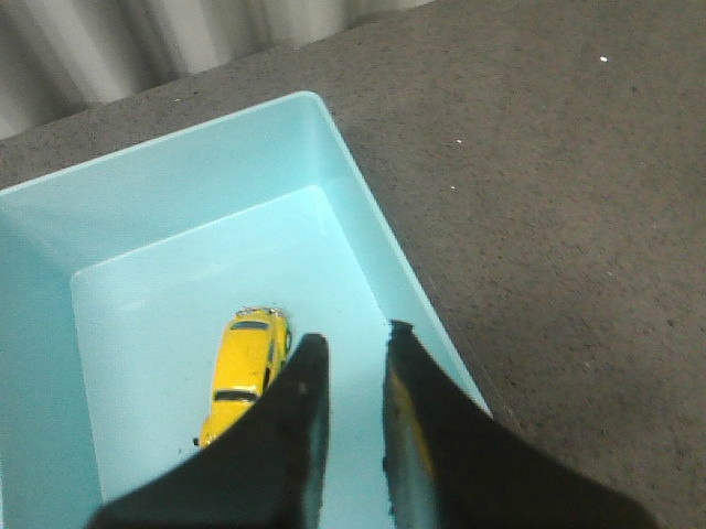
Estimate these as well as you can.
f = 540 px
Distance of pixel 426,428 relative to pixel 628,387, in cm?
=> 35.5
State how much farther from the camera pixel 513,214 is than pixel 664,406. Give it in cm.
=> 8.1
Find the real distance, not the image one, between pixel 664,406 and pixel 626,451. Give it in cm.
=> 4.3
